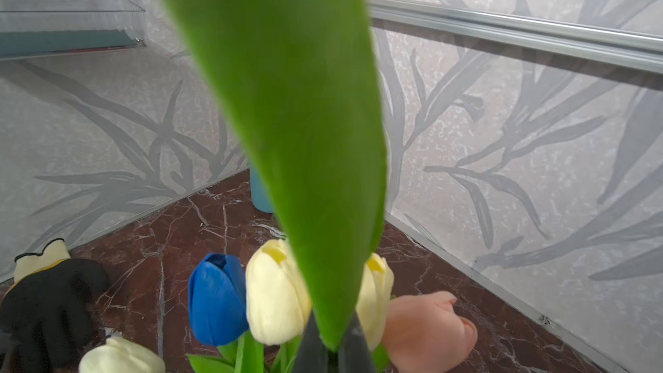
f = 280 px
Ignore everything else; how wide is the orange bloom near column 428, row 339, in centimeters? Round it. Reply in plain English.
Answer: For the orange bloom near column 428, row 339, the width is 4 centimeters.
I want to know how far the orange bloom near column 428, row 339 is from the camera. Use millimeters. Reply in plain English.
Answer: The distance between the lens and the orange bloom near column 428, row 339 is 134 millimeters.
